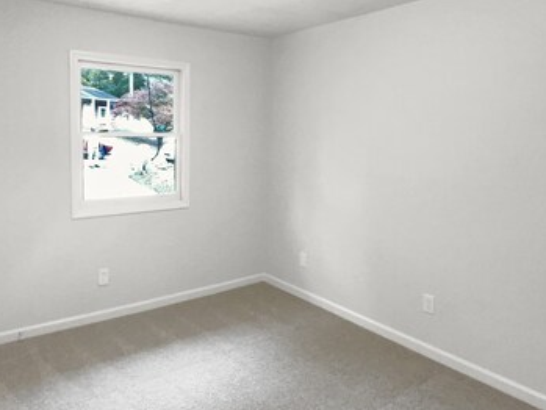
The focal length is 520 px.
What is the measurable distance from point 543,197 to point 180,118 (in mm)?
2857

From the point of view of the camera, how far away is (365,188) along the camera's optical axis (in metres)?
4.14

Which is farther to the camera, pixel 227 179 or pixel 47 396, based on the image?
pixel 227 179

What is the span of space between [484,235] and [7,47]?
3.34m

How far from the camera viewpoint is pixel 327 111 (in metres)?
4.45

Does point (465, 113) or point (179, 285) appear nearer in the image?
point (465, 113)

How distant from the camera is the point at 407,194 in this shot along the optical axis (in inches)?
150

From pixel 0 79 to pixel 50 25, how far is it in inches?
20.9

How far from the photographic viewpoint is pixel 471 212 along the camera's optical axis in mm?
3399

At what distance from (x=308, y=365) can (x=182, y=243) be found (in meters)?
1.74

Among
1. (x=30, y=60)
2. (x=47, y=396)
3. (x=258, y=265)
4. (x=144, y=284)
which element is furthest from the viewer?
(x=258, y=265)

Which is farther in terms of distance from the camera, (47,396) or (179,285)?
(179,285)

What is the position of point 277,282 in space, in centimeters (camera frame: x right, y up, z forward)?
(4, -77, 512)

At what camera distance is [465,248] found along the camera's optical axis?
3445mm

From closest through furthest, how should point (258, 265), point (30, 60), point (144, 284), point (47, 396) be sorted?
point (47, 396) → point (30, 60) → point (144, 284) → point (258, 265)

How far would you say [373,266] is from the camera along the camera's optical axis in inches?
161

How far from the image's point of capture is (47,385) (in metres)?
3.03

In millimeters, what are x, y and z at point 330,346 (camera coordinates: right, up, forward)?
(419, -1040, 3773)

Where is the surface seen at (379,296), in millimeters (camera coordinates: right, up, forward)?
(817, -716, 4049)

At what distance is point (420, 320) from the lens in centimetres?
374

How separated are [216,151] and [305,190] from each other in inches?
34.7

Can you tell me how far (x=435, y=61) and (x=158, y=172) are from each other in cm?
236

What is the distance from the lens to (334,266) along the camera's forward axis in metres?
4.47
